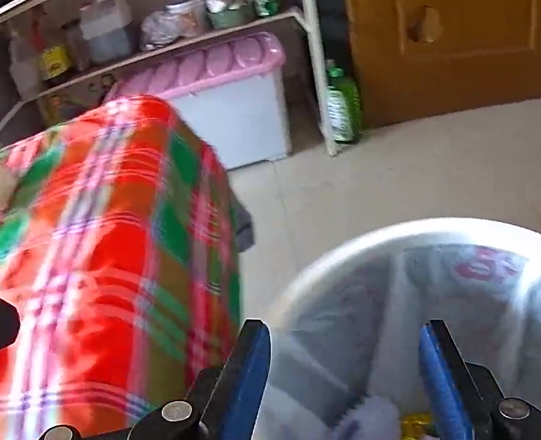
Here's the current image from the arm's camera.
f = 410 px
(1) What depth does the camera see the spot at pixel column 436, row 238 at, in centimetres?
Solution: 26 centimetres
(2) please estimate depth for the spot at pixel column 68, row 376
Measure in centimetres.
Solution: 19 centimetres
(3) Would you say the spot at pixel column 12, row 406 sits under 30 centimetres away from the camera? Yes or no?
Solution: yes
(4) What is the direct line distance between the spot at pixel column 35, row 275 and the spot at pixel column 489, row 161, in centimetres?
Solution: 113 centimetres
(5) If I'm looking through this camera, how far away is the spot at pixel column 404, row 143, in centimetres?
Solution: 118 centimetres
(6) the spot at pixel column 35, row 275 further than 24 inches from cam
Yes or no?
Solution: no
